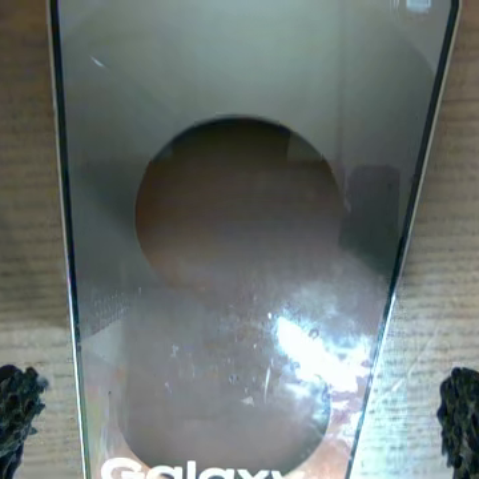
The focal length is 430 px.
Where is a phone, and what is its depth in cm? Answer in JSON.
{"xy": [246, 108], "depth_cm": 9.3}
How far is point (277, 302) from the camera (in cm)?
10.8
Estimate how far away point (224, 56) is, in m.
0.089
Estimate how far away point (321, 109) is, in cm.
9.4
